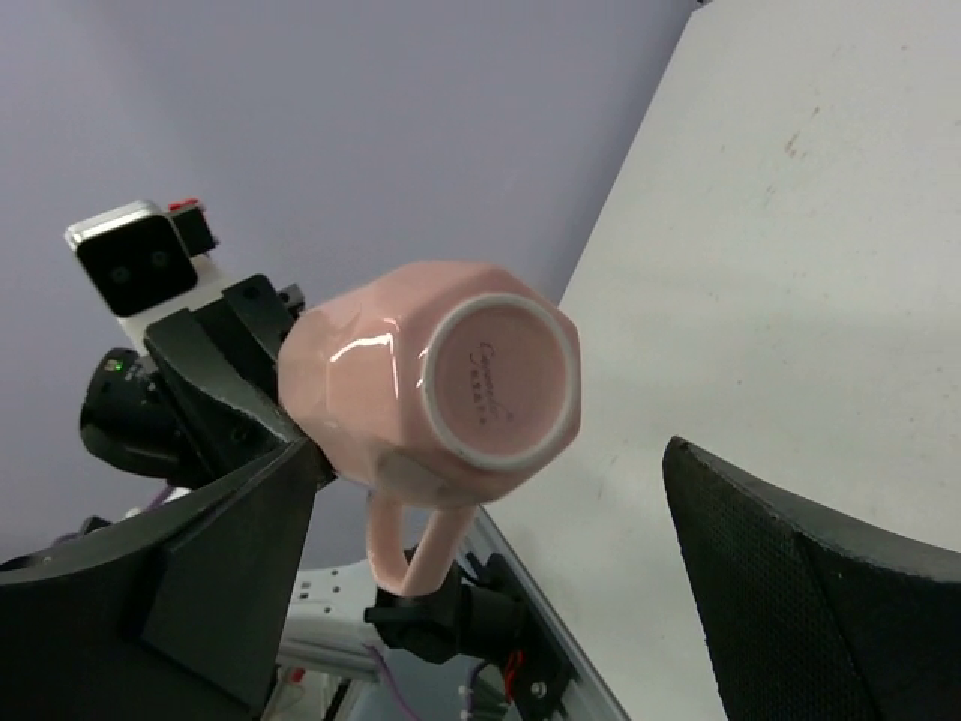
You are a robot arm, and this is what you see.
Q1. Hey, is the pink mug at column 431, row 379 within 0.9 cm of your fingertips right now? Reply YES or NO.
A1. NO

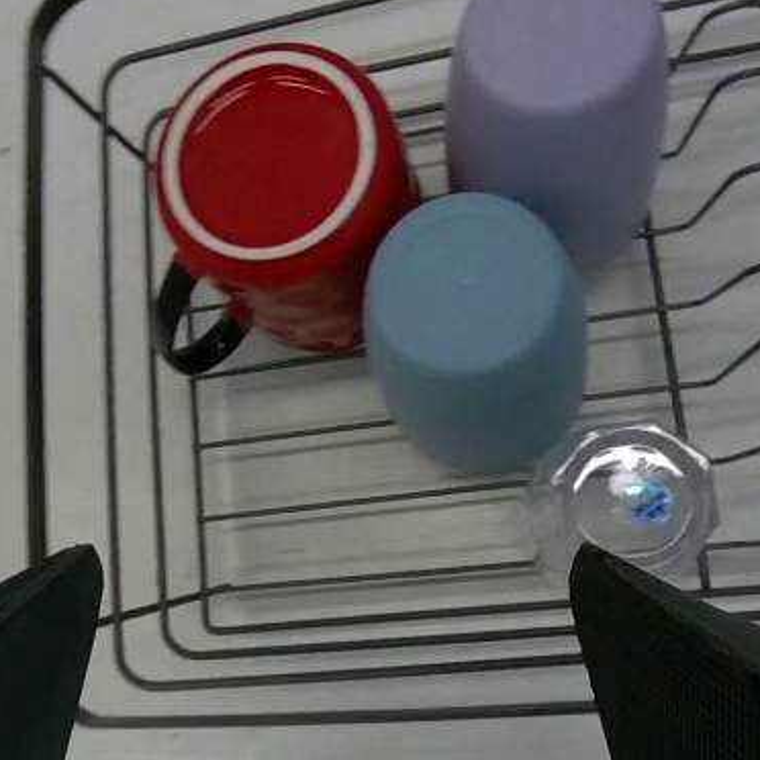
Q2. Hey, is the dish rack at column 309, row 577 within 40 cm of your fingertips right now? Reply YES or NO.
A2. YES

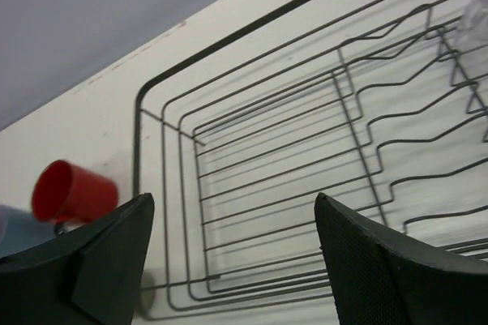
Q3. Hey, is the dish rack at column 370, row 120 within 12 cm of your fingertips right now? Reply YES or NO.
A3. NO

